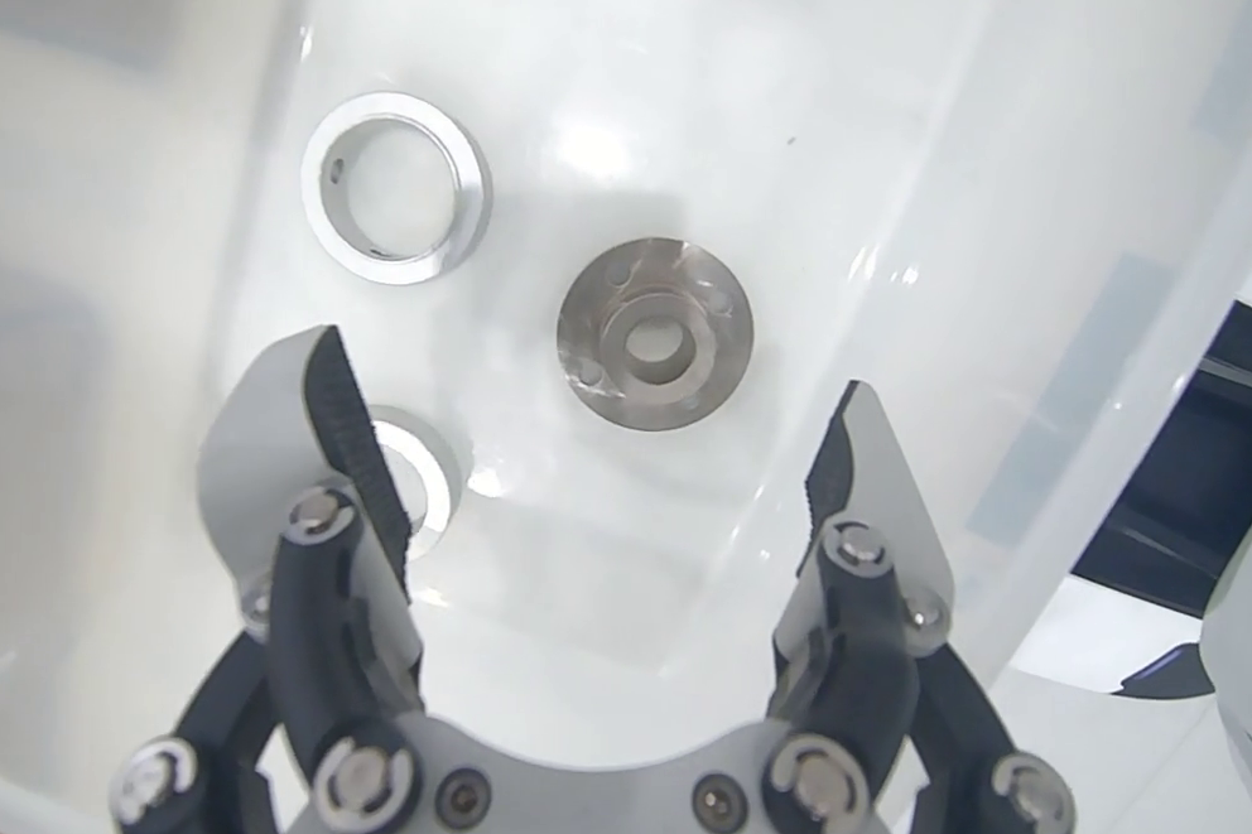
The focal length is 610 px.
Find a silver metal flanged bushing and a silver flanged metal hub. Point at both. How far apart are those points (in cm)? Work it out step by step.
Silver metal flanged bushing: pixel (333, 146), depth ≈ 16.3 cm
Silver flanged metal hub: pixel (653, 336), depth ≈ 16.4 cm
Gap across the image ≈ 10.2 cm
Depth gap = 16.4 - 16.3 = 0.1 cm
Total distance = √(gap across the image² + depth gap²) = √(10.2² + 0.1²) = 10.2 cm
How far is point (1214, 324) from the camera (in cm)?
17.4
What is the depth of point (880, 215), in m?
0.170
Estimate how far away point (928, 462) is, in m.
0.189
